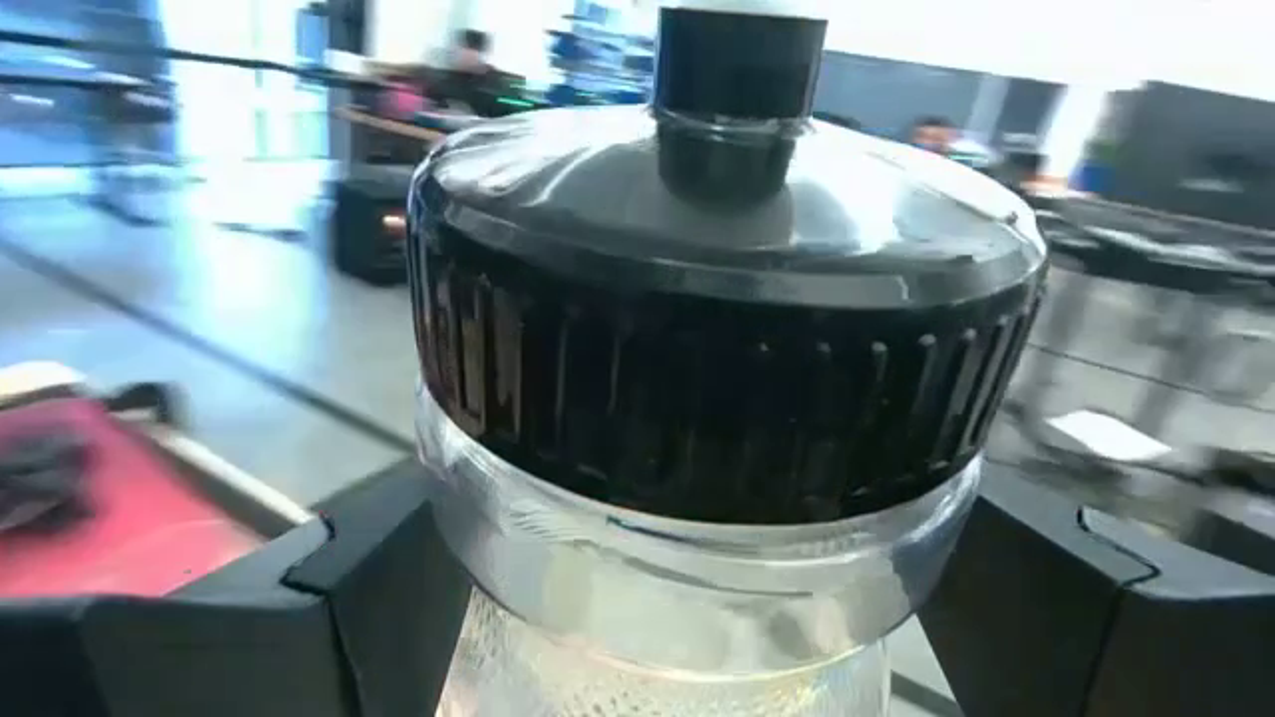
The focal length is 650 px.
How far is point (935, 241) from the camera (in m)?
0.061
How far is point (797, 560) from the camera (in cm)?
6.7
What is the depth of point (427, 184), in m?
0.066
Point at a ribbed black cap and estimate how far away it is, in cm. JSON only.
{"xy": [728, 359], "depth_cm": 5.6}
